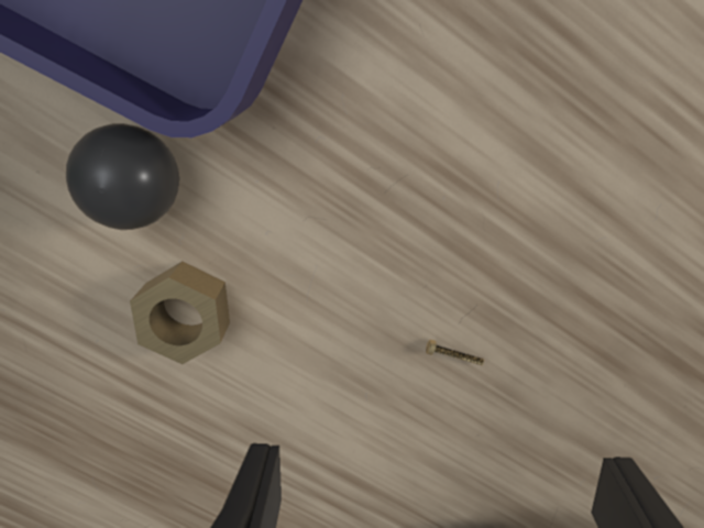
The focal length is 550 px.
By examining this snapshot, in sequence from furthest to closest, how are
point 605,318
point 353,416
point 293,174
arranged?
point 353,416
point 605,318
point 293,174

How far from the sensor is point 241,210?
252 mm

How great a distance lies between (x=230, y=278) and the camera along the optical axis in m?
0.265

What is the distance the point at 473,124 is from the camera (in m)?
0.237

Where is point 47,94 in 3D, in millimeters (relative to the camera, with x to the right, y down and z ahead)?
(-129, -72, 234)

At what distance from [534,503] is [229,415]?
7.04 inches

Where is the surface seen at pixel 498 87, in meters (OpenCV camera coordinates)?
(0.061, -0.074, 0.231)

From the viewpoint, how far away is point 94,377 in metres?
0.287

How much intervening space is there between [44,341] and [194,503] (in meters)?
0.124

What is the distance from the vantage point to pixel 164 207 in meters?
0.222

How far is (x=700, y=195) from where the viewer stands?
247 millimetres

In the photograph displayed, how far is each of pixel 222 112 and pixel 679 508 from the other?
32.4 centimetres

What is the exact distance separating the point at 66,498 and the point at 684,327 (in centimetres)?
34.6

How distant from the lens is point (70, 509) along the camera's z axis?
0.321 meters

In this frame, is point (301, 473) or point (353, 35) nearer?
point (353, 35)

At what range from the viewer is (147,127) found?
0.644 ft

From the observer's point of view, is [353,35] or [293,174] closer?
[353,35]
